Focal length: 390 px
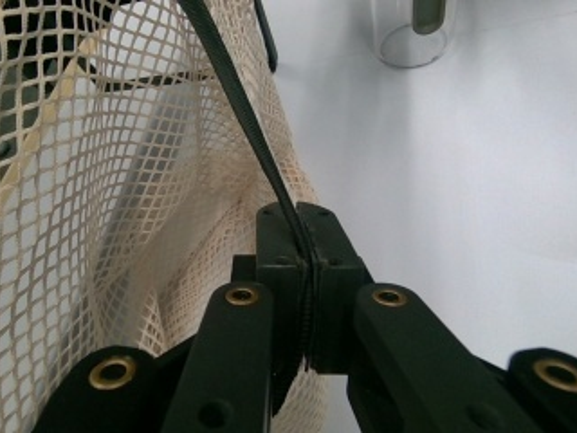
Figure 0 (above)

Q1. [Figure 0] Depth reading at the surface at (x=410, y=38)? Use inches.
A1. 11.8 inches.

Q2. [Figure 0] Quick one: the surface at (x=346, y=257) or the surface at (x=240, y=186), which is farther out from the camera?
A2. The surface at (x=240, y=186).

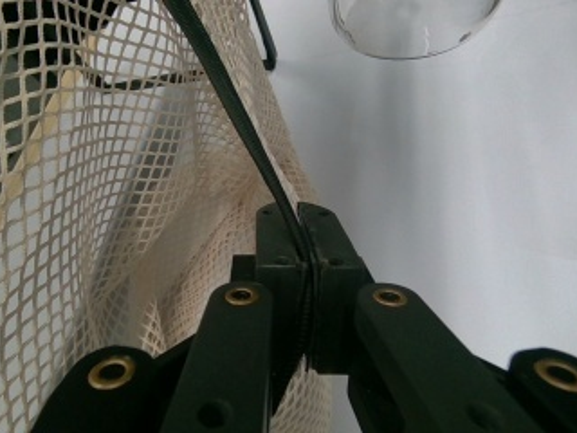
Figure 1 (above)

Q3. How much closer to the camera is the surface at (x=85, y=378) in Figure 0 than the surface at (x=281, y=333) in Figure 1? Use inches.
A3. 1.2 inches.

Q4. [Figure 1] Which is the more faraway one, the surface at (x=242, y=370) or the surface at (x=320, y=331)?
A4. The surface at (x=320, y=331).

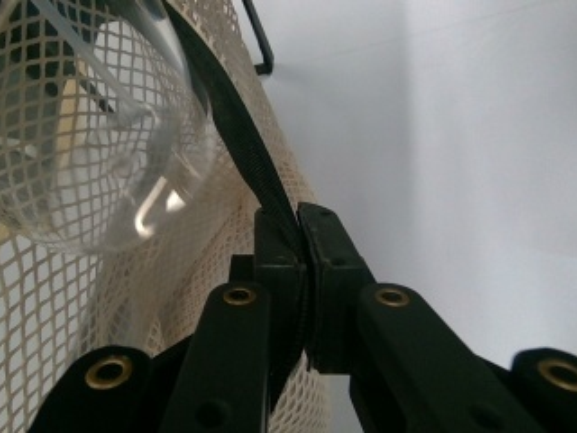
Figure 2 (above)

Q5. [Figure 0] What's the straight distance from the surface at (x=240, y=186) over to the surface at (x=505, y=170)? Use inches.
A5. 6.5 inches.

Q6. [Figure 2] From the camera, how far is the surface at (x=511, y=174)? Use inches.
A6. 9.5 inches.

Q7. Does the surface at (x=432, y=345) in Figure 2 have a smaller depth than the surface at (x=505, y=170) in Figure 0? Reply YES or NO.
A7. YES.

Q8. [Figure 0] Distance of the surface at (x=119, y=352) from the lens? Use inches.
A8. 2.4 inches.

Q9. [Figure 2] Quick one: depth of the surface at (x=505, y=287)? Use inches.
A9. 8.4 inches.

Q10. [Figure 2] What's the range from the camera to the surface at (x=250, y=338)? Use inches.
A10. 2.5 inches.

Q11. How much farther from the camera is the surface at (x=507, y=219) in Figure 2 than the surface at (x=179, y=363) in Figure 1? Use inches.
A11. 6.4 inches.

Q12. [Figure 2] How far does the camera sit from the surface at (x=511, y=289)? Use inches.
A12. 8.3 inches.

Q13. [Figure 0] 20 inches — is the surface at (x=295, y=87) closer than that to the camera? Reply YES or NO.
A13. YES.

